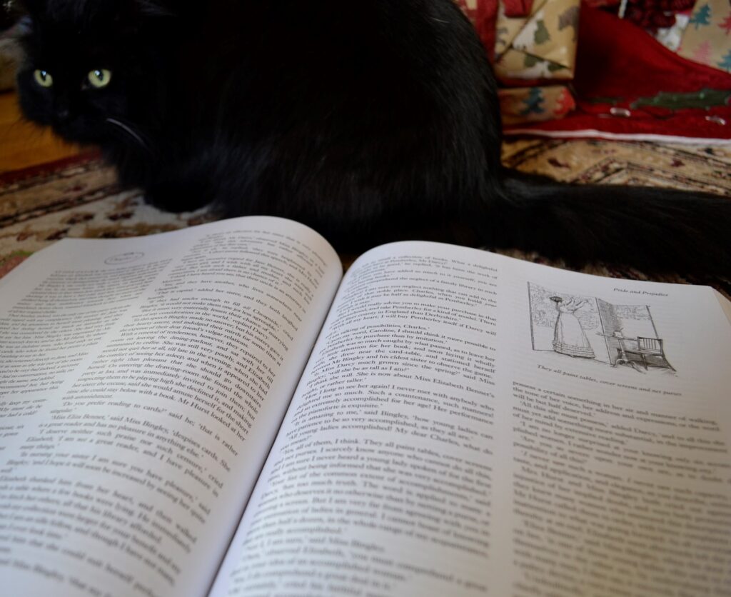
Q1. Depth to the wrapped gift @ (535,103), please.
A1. About 63.9cm

